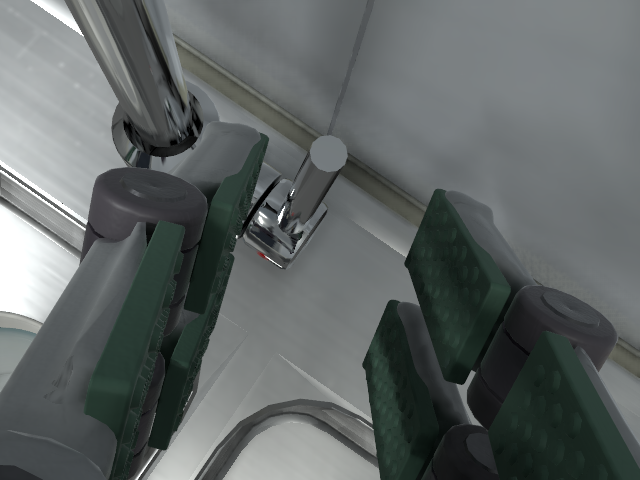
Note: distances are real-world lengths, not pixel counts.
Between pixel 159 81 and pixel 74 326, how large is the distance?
0.434ft

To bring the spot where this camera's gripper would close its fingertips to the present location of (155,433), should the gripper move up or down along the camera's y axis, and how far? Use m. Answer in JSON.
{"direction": "down", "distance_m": 0.023}

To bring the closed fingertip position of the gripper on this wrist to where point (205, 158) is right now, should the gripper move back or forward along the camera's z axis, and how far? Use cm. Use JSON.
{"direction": "back", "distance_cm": 2.2}

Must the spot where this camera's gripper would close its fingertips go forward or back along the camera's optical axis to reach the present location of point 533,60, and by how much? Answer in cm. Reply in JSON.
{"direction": "forward", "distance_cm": 4.9}

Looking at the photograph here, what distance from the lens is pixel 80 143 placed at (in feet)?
1.015

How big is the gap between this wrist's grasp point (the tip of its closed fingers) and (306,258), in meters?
0.181

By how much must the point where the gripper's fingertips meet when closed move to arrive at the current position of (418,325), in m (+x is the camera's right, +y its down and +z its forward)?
(0.023, 0.008, 0.010)

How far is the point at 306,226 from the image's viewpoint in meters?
0.244

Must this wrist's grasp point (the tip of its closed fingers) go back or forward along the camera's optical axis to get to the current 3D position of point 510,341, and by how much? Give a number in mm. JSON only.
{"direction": "back", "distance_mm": 36}

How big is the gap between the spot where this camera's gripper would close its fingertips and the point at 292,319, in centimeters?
17.7

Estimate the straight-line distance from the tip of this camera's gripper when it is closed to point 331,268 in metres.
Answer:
0.181

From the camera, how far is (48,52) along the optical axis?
12.48 inches

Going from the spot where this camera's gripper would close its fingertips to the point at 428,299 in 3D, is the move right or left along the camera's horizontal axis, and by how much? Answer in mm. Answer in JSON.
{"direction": "right", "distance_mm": 22}

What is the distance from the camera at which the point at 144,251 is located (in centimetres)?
7.3

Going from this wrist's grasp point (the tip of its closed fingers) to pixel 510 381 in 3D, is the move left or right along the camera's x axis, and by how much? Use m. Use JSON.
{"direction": "right", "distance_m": 0.029}

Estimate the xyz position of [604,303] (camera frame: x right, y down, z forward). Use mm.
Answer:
(137, 31, 294)

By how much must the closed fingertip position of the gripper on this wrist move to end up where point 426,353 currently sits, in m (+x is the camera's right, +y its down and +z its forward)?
(0.023, 0.013, 0.000)

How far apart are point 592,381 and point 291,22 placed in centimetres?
20.1

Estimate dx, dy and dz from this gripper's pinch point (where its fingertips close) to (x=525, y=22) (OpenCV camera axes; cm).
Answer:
(5.7, -7.1, 3.8)

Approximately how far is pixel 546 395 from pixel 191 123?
17.8 cm
